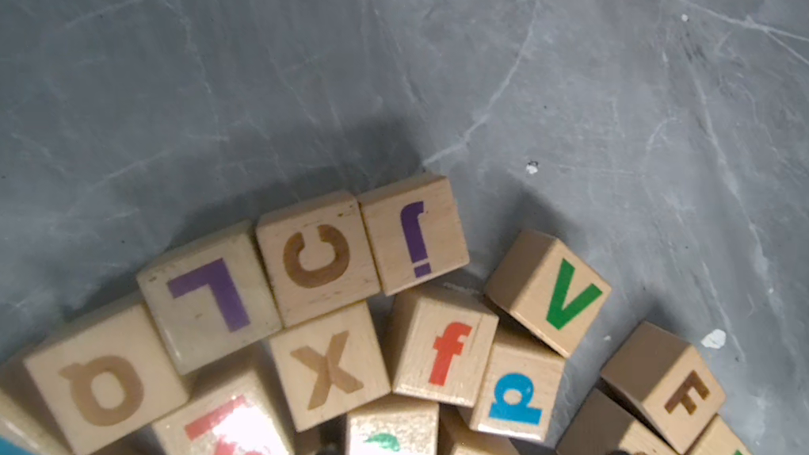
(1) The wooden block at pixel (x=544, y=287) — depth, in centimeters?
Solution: 18.1 cm
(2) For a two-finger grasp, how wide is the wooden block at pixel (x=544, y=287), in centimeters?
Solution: 3.8 cm
